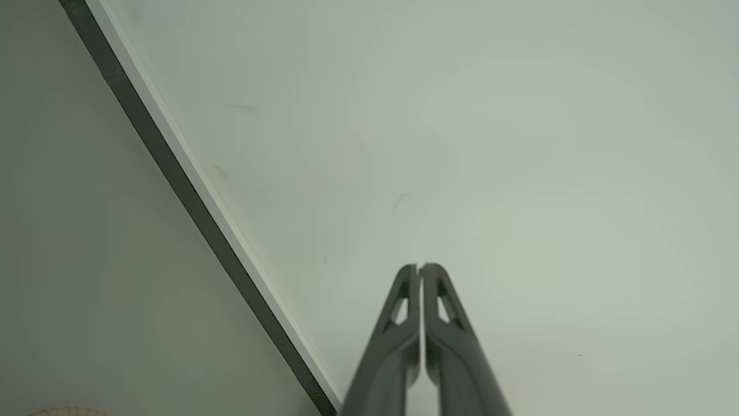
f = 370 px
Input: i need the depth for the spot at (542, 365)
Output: 65.1 cm.
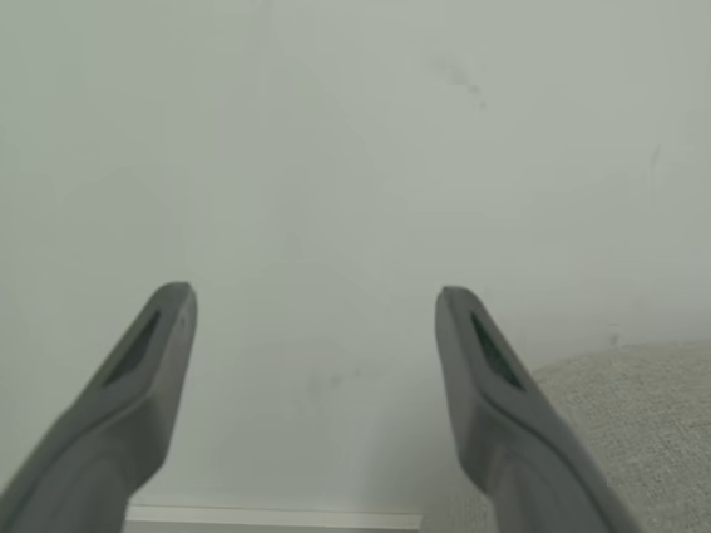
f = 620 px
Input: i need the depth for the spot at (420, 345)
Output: 43.1 cm.
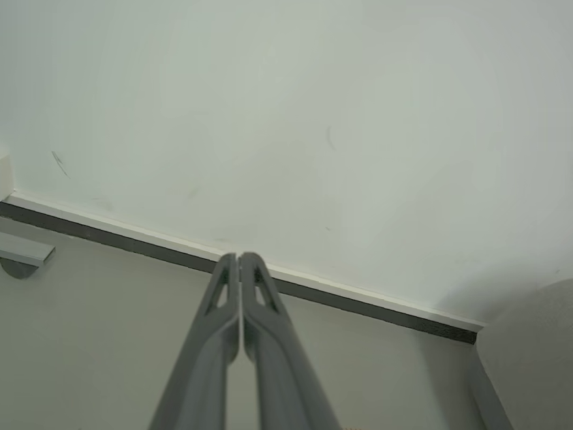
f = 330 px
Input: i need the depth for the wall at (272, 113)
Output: 54.6 cm.
